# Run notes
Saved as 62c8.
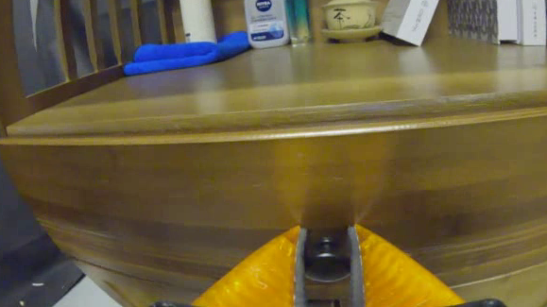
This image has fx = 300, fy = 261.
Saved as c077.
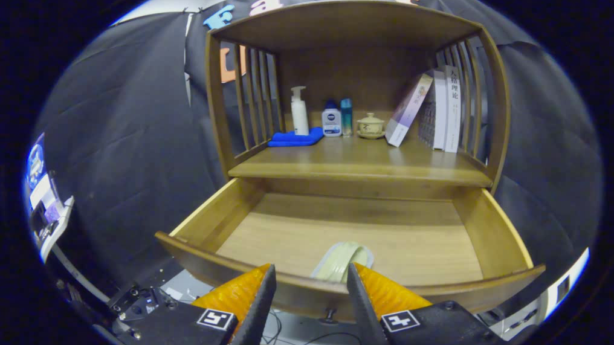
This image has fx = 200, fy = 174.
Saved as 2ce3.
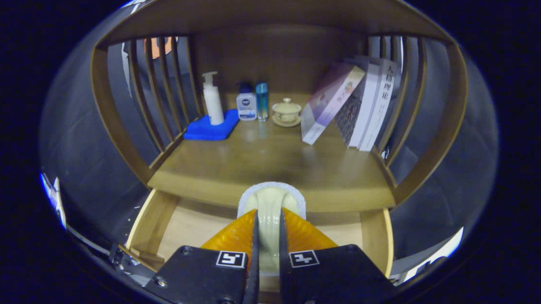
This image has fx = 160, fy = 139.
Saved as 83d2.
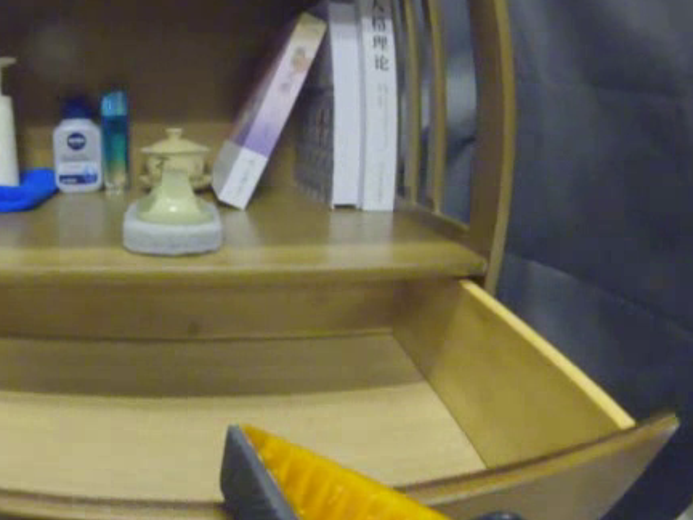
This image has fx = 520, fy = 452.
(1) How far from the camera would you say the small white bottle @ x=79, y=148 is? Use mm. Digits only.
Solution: 542
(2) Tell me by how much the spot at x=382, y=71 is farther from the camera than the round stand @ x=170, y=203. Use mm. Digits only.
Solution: 155
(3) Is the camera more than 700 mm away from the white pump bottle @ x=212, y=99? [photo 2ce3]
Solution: no
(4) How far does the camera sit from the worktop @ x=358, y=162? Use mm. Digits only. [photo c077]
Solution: 370
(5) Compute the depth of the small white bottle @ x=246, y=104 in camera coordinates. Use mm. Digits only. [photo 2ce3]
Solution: 435
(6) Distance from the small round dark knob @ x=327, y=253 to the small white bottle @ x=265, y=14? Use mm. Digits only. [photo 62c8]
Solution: 379
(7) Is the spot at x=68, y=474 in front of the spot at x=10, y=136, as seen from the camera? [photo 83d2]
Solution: yes
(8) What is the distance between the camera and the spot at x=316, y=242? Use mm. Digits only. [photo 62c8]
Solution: 140
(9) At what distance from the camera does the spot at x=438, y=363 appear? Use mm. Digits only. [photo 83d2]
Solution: 419
